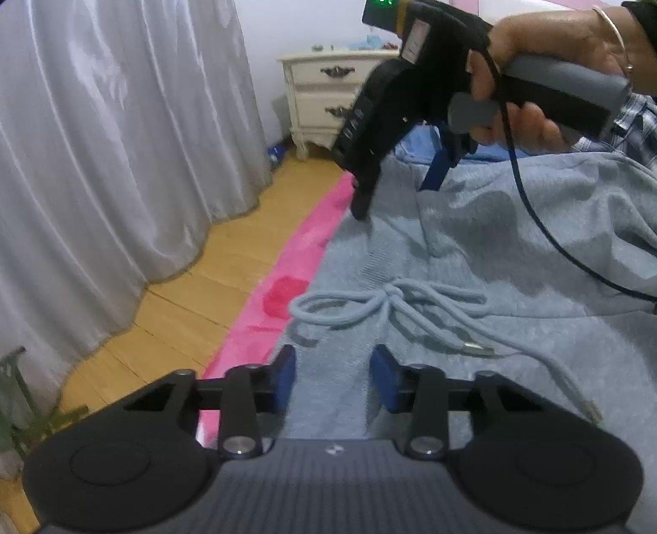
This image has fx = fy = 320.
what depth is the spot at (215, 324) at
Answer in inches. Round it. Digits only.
32
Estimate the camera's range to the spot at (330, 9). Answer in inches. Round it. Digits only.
42
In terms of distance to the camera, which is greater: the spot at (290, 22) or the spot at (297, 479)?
spot at (290, 22)
